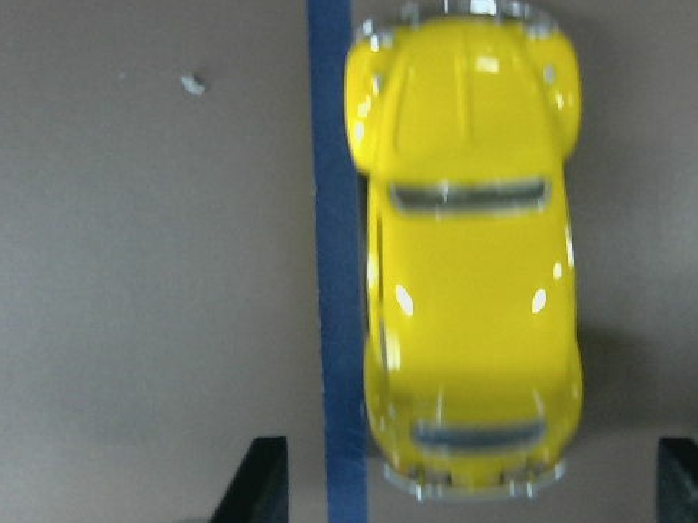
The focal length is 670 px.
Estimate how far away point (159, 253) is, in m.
0.16
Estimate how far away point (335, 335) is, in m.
0.16
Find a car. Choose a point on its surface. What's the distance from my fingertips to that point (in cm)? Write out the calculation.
Where the fingertips would meet: pixel (469, 459), depth ≈ 16.0 cm
Car: pixel (463, 85), depth ≈ 12.8 cm
Forward = object depth − fingertip depth = 12.8 − 16.0 = -3.2 cm
Right of the fingertips ≈ -0.4 cm
Down from the fingertips ≈ -8.3 cm
Distance = √(forward² + right² + down²) = √((-3.2)² + (-0.4)² + (-8.3)²) = 8.9 cm
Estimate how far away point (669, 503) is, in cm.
14.2
